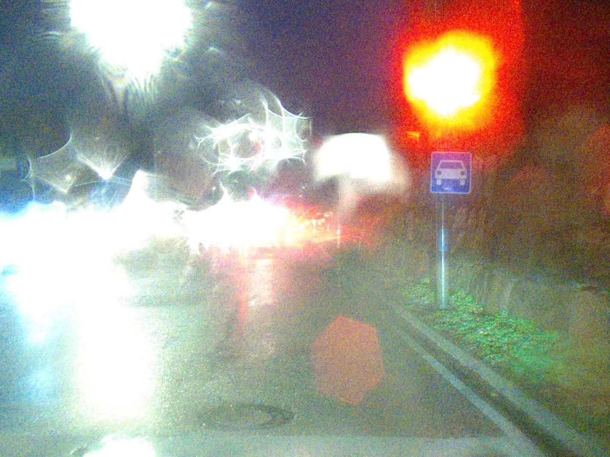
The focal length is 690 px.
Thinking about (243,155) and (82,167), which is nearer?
(82,167)

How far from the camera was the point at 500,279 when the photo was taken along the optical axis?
10.2 m

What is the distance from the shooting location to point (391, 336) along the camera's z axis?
1056 cm

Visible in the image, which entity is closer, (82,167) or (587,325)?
(587,325)

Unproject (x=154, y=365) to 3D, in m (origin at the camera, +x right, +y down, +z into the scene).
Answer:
(-1.58, 1.38, 7.26)

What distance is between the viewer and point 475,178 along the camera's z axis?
1046cm

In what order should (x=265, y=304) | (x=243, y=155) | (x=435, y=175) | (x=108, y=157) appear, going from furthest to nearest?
(x=108, y=157) → (x=243, y=155) → (x=265, y=304) → (x=435, y=175)

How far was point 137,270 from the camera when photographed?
18727mm

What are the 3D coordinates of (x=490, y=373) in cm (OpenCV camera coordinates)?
(181, 135, 683)

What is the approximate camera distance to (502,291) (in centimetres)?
912

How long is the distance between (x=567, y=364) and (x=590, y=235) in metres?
1.36

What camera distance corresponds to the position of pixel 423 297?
39.3 ft

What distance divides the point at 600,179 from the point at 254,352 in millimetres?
4082

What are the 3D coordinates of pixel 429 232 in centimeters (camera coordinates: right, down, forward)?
(191, 6, 1060)

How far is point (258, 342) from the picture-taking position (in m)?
8.56

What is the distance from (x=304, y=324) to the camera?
32.4 ft

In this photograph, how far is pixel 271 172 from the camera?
7109 centimetres

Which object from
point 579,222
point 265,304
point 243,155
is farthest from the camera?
point 243,155

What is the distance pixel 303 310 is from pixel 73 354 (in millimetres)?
4775

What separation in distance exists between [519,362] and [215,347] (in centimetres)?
346

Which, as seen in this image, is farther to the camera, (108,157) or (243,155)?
(108,157)

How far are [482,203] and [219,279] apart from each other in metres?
8.09

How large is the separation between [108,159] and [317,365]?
7247 centimetres
